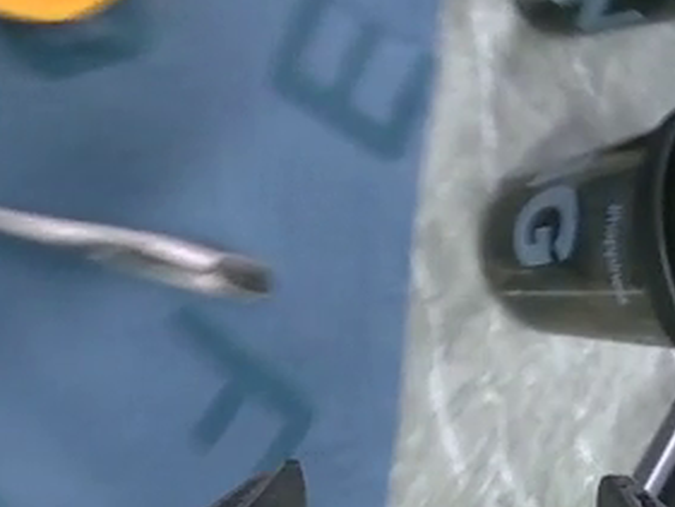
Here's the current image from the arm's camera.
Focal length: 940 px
- Based on this photo, what's the distance between the surface at [121, 476] and the surface at [395, 397]?
Options: 54 millimetres | 101 millimetres
- 101 millimetres
- Which is at less depth: the surface at [385, 224] or the surface at [118, 462]?
Options: the surface at [385, 224] | the surface at [118, 462]
- the surface at [118, 462]
- Distance of the surface at [572, 200] from the lens?
Options: 186 millimetres | 109 millimetres | 319 millimetres
- 319 millimetres
